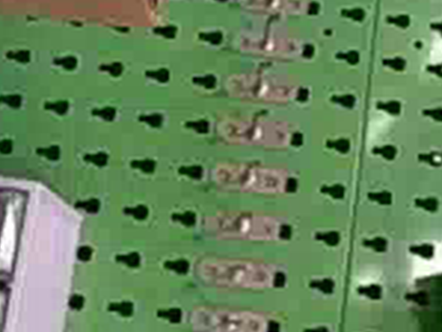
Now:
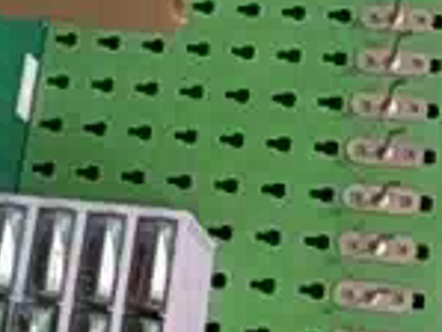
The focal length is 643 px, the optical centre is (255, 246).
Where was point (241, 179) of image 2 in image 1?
[111, 153]
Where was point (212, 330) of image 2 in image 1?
[76, 303]
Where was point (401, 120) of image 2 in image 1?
[272, 102]
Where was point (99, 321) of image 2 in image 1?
out of view
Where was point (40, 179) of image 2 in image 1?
out of view
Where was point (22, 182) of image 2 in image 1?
out of view
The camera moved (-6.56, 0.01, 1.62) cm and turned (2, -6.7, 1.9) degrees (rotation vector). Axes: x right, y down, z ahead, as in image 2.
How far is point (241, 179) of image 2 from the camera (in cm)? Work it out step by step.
Same point in image 1: (111, 153)
Lens distortion: small
With the camera's turn undone = (111, 153) rotated by (-2, 6.7, -1.9) degrees = (186, 181)
Disparity in x = 186 - 241 = -55 px
Pixels from centre = 186 - 255 = -69 px
Depth = (focal length · move right - pixels from centre · move ahead) / disparity = (643 · (-6.56) - (-69) · 1.62) / (-55) = (-4218.08 - (-111.78)) / (-55) = -4106.3 / (-55) = 74.7 cm
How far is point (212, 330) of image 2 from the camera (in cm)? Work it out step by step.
Same point in image 1: (76, 303)
Lens distortion: small
With the camera's turn undone = (76, 303) rotated by (-2, 6.7, -1.9) degrees = (157, 329)
Disparity in x = 157 - 212 = -55 px
Pixels from centre = 157 - 255 = -98 px
Depth = (focal length · move right - pixels from centre · move ahead) / disparity = (643 · (-6.56) - (-98) · 1.62) / (-55) = (-4218.08 - (-158.76)) / (-55) = -4059.32 / (-55) = 73.8 cm
